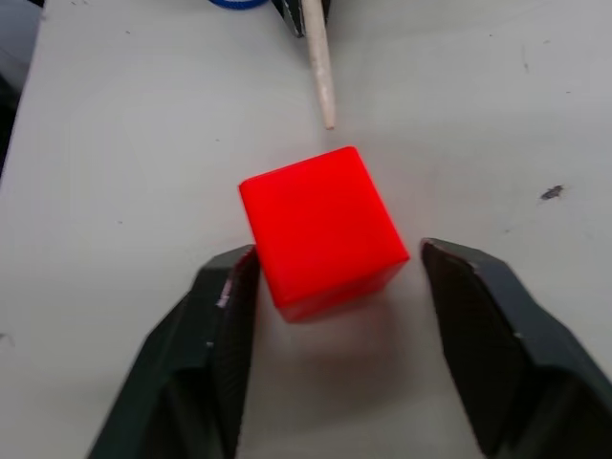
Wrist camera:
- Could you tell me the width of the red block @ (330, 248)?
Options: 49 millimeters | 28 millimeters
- 28 millimeters
